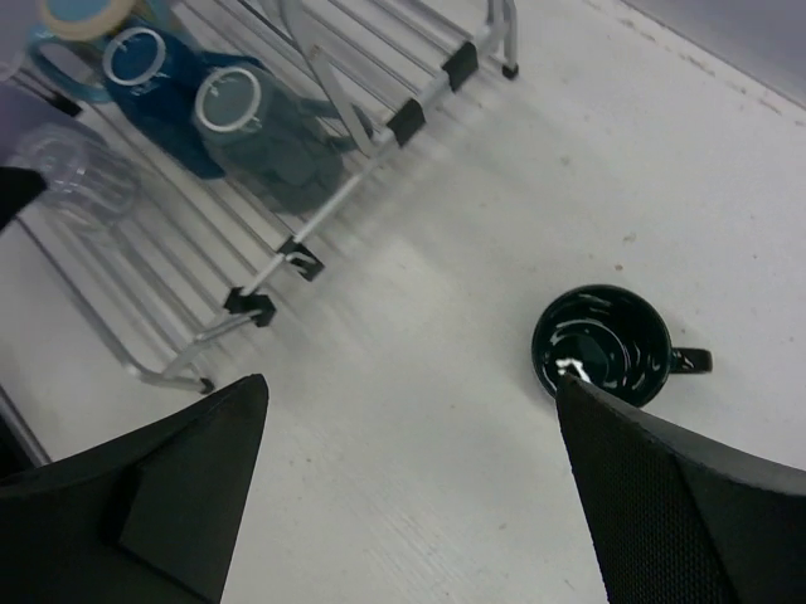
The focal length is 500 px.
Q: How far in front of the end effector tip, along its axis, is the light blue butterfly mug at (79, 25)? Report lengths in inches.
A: Roughly 12.3 in.
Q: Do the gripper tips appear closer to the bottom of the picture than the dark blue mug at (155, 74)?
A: Yes.
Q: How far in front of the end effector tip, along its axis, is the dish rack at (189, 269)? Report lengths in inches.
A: Roughly 10.3 in.
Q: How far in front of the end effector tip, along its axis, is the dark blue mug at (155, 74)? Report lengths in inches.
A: Roughly 10.5 in.
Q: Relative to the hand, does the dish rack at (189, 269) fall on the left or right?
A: Left.
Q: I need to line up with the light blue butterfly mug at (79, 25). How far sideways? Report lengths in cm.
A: Left by 24.7 cm.
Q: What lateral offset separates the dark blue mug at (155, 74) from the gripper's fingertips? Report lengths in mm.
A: Left by 181 mm.
